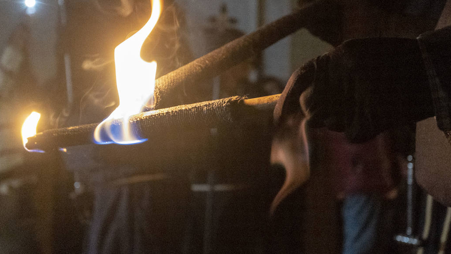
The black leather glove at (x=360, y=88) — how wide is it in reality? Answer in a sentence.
The estimated width of the black leather glove at (x=360, y=88) is 12.8 cm.
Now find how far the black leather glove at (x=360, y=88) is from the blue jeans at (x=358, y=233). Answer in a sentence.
Measured point to point, the blue jeans at (x=358, y=233) and the black leather glove at (x=360, y=88) are 152.9 cm apart.
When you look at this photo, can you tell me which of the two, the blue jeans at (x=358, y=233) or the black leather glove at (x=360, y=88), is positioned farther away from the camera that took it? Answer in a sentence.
Of the pair the blue jeans at (x=358, y=233) and the black leather glove at (x=360, y=88), the one farther out is the blue jeans.
